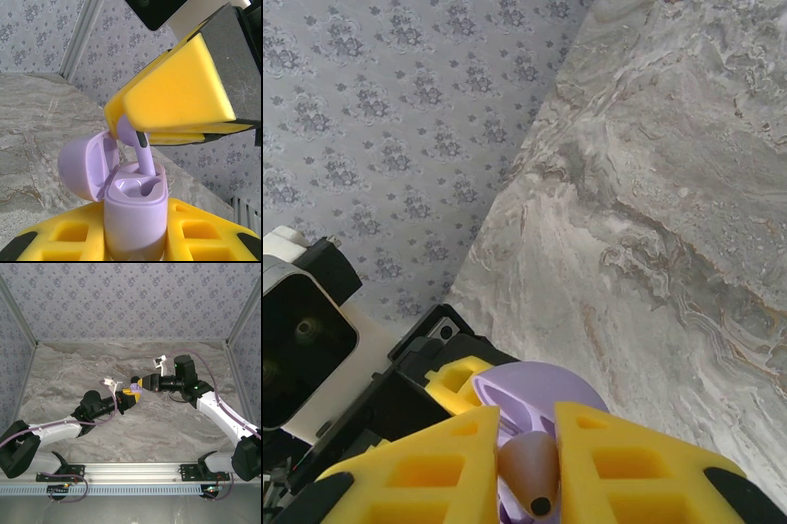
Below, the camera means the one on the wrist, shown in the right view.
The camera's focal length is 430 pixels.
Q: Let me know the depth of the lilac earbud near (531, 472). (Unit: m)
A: About 0.084 metres
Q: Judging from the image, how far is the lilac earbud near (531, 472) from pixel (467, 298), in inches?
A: About 23.5 inches
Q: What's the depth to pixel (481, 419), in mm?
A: About 82 millimetres
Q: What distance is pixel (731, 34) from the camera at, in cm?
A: About 42.1 centimetres
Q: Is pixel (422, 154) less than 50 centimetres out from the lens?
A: No
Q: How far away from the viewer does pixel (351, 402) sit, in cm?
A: About 16.9 centimetres
